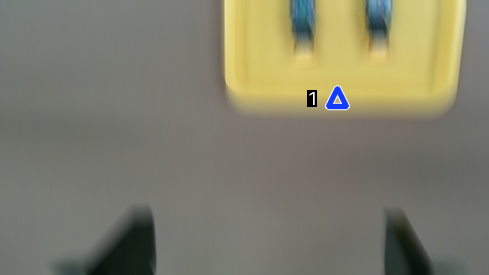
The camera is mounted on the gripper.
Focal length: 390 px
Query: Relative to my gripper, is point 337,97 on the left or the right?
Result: right
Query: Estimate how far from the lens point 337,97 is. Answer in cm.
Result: about 56.9 centimeters
